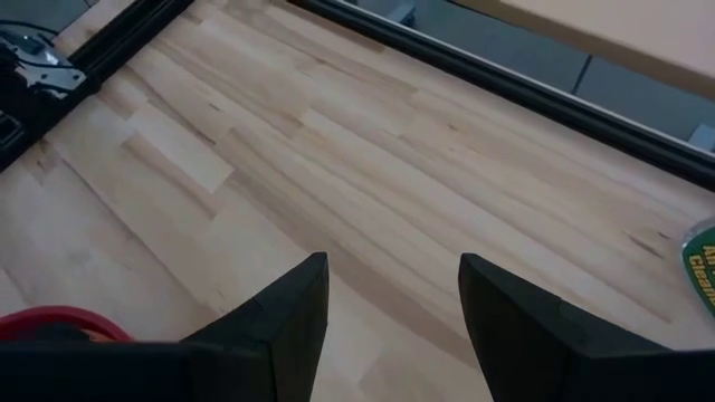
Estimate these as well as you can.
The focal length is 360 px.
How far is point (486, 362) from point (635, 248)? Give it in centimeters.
33 cm
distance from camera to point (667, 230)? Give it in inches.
13 in
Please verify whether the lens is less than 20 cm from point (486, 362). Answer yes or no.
yes
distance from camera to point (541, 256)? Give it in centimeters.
34 cm
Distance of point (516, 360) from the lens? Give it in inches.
3 in
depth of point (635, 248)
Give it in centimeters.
33 cm
